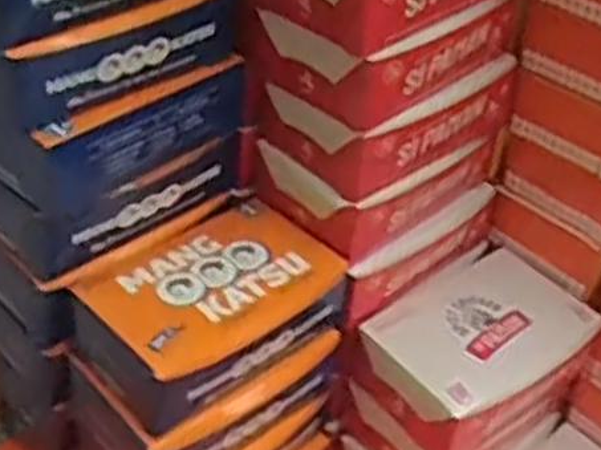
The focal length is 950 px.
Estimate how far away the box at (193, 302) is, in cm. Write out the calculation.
Opposite edges: (100, 373), (317, 240)
True size ~ 18.5 cm
Size in the image = sqrt((317 - 100)**2 + (373 - 240)**2) = 255 px
Distance = focal length * true size / size in the image = 950 * 18.5 / 255 = 68.9 cm
